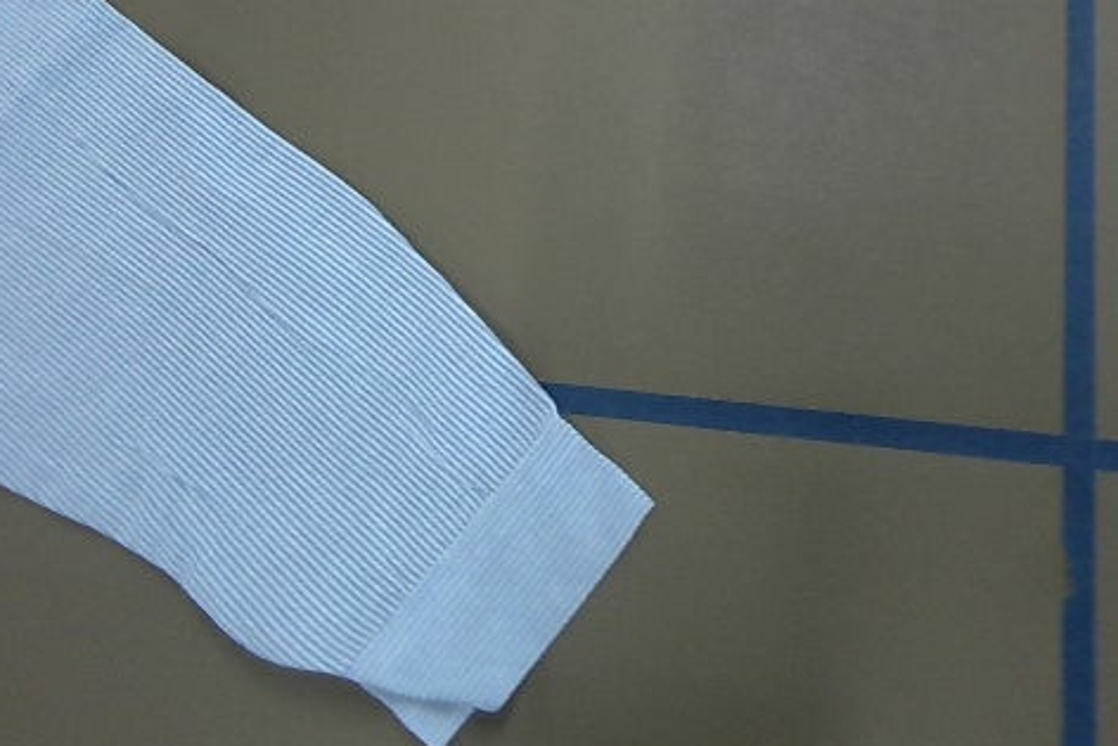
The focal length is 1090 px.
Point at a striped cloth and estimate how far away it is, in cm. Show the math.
Location: (150, 323)
Endpoints: (22, 493), (285, 145)
Span in the image = sqrt((285 - 22)^2 + (493 - 145)^2) = 436 px
Physical span: about 15.3 cm
Depth = focal length * physical span / span in the image = 1090 * 15.3 / 436 = 38.2 cm
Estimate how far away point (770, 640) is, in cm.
34.4
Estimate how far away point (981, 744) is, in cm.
32.8
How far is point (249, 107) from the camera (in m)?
0.423
